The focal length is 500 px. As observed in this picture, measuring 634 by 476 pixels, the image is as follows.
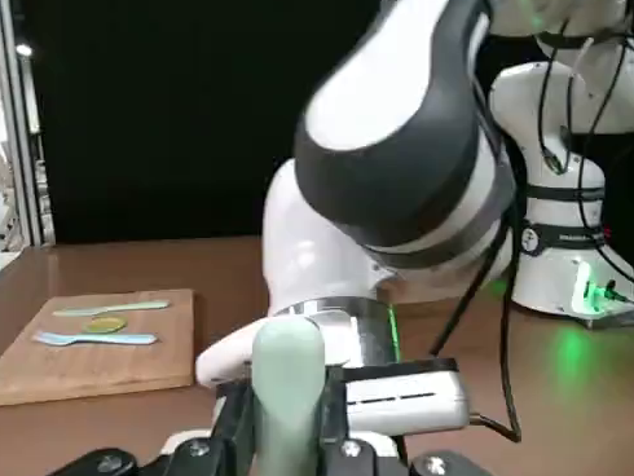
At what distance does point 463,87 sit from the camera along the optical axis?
0.785 feet

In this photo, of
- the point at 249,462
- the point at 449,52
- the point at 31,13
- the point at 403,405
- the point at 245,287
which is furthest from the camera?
the point at 31,13

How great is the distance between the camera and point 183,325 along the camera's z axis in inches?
28.82

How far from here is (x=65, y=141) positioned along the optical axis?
1.218 m

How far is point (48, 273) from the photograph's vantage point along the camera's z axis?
3.374 ft

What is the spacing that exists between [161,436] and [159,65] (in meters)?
0.967

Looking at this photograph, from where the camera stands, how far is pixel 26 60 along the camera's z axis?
116.0 cm

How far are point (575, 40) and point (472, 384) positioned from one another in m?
0.449

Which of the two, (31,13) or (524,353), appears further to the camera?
(31,13)

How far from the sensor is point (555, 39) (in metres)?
0.645

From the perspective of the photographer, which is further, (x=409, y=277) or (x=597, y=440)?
(x=597, y=440)

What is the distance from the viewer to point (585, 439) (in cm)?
48.9

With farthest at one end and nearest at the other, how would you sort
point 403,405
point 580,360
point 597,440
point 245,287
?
point 245,287
point 580,360
point 597,440
point 403,405

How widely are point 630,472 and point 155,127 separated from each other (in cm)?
115.4

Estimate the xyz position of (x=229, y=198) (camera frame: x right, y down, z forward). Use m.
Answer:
(-0.228, -0.102, 1.313)

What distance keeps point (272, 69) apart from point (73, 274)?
673 millimetres

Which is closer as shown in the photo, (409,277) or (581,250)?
(409,277)

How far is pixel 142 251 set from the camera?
1.198 m

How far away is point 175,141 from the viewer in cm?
125.5

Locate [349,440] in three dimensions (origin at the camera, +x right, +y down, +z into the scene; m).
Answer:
(0.007, 0.045, 0.111)

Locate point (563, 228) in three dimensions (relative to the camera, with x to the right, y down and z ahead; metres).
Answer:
(0.374, -0.015, 0.760)

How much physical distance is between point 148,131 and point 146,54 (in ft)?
0.586

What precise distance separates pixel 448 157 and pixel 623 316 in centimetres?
68.4
